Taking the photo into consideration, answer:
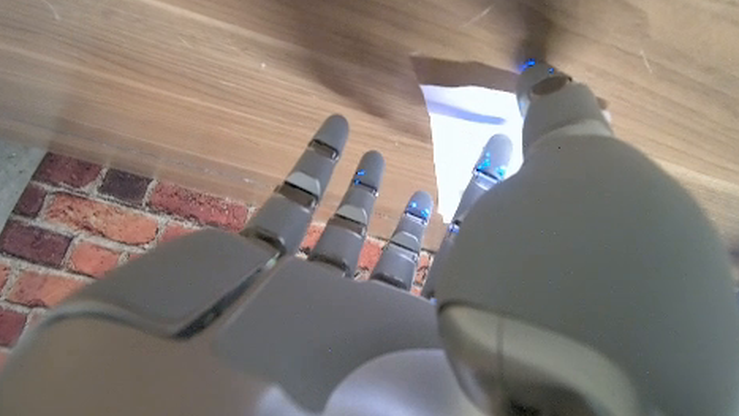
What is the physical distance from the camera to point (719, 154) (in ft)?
0.461

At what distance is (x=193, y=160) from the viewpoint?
471 millimetres

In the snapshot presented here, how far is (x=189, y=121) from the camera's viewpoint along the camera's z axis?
0.307 m

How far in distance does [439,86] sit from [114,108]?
31.2cm

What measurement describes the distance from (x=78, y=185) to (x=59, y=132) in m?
0.293

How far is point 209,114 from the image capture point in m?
0.281

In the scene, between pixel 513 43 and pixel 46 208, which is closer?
pixel 513 43

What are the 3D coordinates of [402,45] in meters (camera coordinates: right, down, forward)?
(0.014, -0.059, 0.136)

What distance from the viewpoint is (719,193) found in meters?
0.171

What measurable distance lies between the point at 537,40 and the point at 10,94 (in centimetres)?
49.2

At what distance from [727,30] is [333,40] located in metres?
0.134

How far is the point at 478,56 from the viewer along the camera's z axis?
0.129 metres

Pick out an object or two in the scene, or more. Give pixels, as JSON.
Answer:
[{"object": "paper", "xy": [467, 121]}]

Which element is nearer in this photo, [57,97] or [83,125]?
[57,97]

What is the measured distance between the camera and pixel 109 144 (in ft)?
1.706

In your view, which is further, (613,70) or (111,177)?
(111,177)

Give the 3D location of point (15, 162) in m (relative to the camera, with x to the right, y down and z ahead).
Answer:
(-0.673, -0.084, 0.770)

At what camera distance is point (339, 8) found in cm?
12.9
